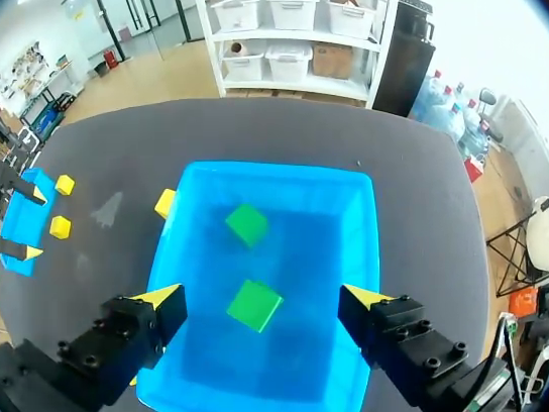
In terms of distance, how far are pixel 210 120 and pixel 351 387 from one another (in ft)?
1.254

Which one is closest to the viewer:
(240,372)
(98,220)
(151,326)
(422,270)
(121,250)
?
(151,326)

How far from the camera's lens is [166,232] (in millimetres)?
160

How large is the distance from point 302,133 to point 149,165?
0.779 ft

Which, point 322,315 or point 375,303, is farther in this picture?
point 322,315

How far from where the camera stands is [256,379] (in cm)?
15.4

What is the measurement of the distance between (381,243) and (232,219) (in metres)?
0.163

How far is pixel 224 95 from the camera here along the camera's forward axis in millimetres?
1458

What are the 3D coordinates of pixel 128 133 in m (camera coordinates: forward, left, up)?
(0.336, 0.289, 0.148)

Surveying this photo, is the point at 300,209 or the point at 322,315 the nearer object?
the point at 322,315

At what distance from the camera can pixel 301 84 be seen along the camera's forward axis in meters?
1.283

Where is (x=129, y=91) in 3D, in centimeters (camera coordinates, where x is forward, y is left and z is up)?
(182.6, 170.1, 138.3)

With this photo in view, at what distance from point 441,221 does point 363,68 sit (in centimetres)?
156.3

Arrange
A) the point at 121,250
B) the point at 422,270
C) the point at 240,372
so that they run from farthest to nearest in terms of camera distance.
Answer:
the point at 121,250
the point at 422,270
the point at 240,372

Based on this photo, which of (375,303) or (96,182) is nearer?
(375,303)

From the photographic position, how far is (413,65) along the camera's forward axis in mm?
923

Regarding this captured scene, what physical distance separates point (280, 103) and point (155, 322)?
1.148 ft

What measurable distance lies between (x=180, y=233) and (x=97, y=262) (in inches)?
7.13

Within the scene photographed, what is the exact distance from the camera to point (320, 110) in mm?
321

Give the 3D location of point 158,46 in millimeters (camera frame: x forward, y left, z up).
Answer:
(2263, 1776, 2512)

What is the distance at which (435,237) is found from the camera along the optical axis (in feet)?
0.695

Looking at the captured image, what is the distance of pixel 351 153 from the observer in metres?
0.275

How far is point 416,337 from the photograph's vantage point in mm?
52
